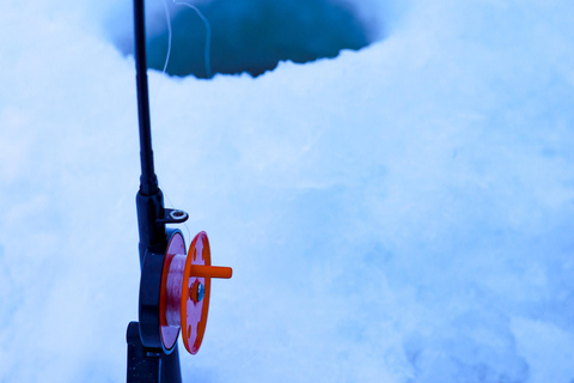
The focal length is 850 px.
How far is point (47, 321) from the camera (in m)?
0.566
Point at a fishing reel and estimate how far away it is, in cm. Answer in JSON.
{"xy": [177, 292], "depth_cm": 42.6}
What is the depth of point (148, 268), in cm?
42.6
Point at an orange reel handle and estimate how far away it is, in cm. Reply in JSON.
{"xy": [211, 272], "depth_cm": 42.5}
